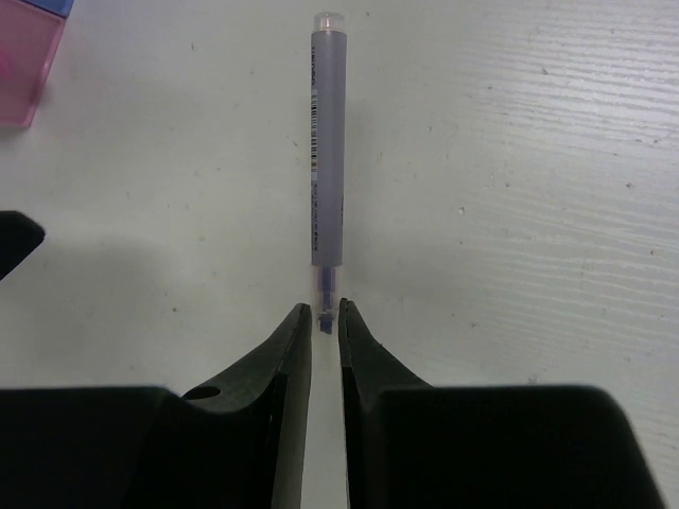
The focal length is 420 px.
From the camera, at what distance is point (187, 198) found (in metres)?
0.238

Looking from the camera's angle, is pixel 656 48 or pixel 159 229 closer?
pixel 656 48

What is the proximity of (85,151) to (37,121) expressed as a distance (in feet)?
0.150

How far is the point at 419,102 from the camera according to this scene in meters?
0.188

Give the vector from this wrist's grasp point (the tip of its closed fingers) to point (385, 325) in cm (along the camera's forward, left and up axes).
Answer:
(5.9, -2.7, -1.4)

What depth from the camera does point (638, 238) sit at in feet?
0.546

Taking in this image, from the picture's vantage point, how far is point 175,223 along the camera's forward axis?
0.800ft

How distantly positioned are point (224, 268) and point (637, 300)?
0.199 metres

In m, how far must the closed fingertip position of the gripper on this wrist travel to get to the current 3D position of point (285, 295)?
0.079

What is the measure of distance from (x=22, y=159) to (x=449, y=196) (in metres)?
0.282

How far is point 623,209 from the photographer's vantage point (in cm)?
16.7

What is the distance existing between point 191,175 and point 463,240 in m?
0.152

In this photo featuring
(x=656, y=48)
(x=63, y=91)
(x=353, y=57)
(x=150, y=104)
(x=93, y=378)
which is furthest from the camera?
(x=93, y=378)

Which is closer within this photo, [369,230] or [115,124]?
[369,230]

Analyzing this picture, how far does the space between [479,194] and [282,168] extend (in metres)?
0.098

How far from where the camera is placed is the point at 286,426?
0.081 metres

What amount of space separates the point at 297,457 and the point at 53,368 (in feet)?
0.921

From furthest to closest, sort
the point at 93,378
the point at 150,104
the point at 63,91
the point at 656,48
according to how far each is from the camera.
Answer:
the point at 93,378
the point at 63,91
the point at 150,104
the point at 656,48

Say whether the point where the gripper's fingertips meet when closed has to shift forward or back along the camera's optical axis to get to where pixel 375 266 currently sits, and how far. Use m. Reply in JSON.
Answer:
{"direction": "forward", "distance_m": 0.056}

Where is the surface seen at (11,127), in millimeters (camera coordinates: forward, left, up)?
(281, 224, 88)

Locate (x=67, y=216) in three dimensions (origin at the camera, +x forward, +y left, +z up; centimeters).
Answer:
(27.3, 18.1, 2.7)

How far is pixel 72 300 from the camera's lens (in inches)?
11.12

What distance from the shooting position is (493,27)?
174 mm

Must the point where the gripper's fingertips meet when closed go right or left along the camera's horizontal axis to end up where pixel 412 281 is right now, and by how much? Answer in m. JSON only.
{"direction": "right", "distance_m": 0.039}

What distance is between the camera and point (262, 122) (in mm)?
216

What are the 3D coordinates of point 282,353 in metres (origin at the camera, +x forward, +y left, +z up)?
(0.096, 0.013, -0.022)

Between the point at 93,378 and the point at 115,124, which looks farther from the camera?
the point at 93,378
